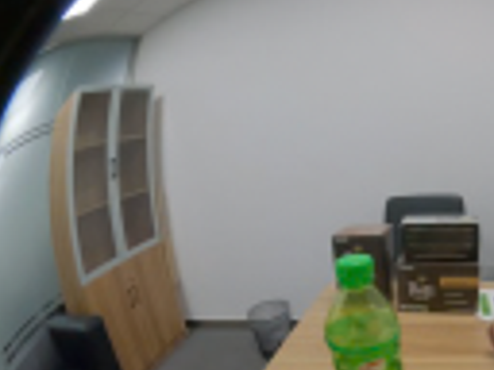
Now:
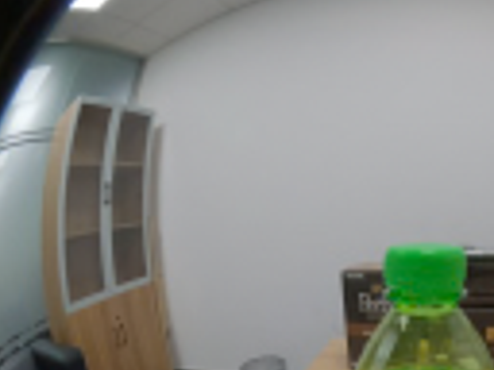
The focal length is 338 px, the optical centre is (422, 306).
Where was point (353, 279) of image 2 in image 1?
[339, 242]
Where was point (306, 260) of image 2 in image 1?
[306, 210]
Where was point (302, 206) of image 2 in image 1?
[301, 160]
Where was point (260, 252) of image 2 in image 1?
[262, 205]
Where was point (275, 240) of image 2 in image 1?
[276, 193]
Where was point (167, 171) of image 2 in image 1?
[169, 137]
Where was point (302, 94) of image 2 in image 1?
[297, 58]
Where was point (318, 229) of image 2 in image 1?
[316, 181]
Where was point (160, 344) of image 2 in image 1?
[170, 298]
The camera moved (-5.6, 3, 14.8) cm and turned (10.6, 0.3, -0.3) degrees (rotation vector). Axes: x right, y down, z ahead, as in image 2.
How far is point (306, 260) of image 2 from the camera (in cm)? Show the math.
Match in image 1: (306, 210)
Lens distortion: too large to triangulate
Depth by eye ≈ 165.4 cm
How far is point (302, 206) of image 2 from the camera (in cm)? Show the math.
Match in image 1: (301, 160)
Lens distortion: too large to triangulate
Depth by eye ≈ 158.3 cm
